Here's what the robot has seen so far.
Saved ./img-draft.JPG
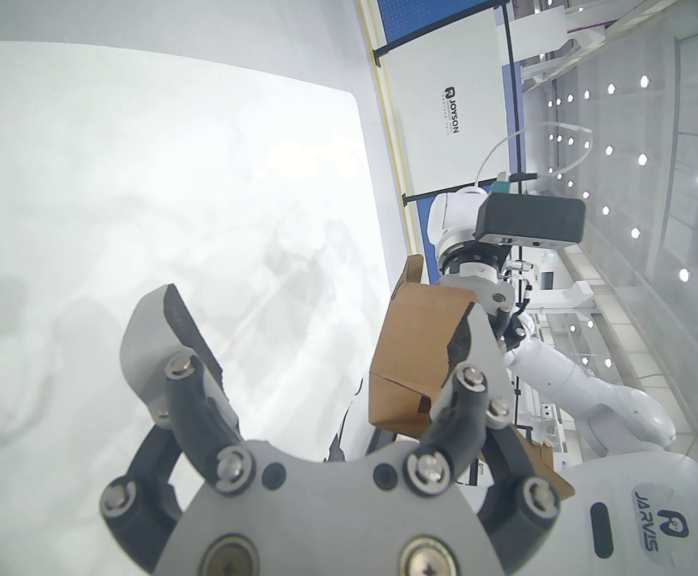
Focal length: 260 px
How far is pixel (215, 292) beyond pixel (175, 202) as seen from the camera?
3.7 cm
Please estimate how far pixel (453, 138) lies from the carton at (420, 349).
293.1 cm
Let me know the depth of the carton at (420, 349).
18.8 cm
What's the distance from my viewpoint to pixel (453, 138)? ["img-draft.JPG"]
244.4 cm
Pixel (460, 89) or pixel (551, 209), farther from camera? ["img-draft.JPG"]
pixel (460, 89)
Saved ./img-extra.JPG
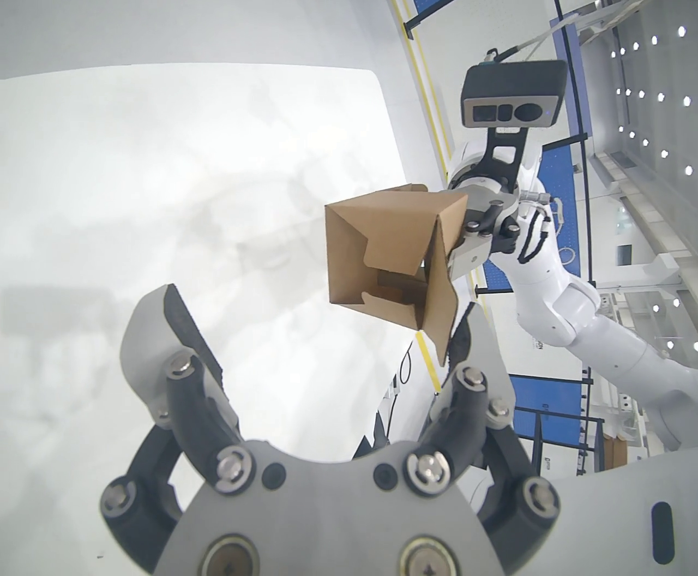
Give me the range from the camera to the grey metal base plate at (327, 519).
5.0 cm
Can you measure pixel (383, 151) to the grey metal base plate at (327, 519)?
63.2 cm
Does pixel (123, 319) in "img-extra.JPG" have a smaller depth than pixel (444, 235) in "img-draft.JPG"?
yes
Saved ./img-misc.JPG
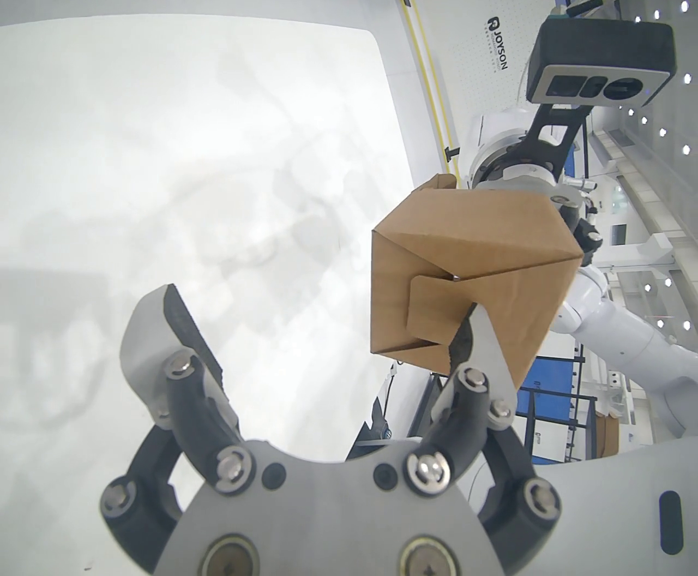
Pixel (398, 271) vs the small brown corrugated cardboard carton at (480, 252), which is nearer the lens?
the small brown corrugated cardboard carton at (480, 252)
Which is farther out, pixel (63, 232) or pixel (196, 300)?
pixel (196, 300)
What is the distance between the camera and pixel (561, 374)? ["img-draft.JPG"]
46.8 cm
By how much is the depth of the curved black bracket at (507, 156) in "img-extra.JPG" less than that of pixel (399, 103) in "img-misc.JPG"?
166.5 cm
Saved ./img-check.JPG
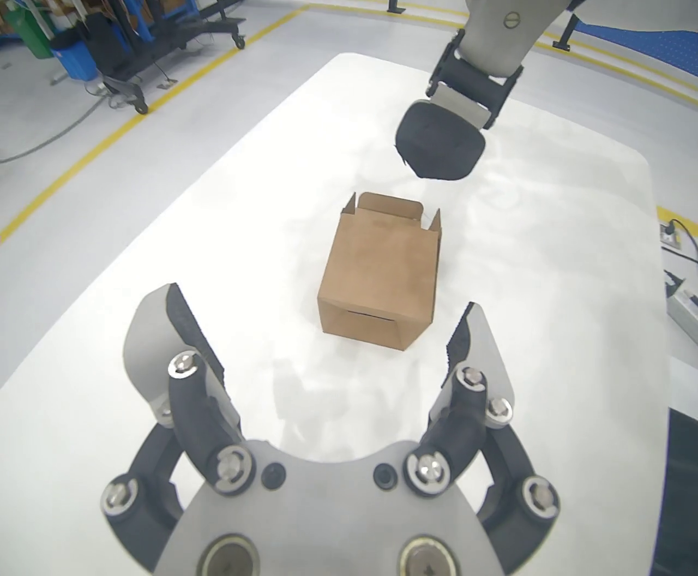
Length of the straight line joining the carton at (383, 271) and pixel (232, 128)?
162.6 cm
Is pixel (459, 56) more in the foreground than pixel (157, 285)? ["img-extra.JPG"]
no
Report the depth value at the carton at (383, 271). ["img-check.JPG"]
19.3 cm
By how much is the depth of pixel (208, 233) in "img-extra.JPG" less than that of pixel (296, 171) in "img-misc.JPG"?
6.7 cm
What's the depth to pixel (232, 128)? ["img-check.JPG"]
141.2 cm
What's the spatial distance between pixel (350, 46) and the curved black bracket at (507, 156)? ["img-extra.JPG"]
192.3 cm
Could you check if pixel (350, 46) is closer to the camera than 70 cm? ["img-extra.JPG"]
no
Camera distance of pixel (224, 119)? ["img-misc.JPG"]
26.2 cm
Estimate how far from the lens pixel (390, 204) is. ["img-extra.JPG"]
16.5 cm
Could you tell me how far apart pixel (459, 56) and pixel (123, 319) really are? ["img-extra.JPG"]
310.6 cm
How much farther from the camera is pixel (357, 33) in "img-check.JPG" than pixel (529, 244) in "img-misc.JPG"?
183.8 cm
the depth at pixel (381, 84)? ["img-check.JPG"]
45.2 cm
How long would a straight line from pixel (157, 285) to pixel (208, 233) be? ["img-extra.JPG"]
7.4 cm
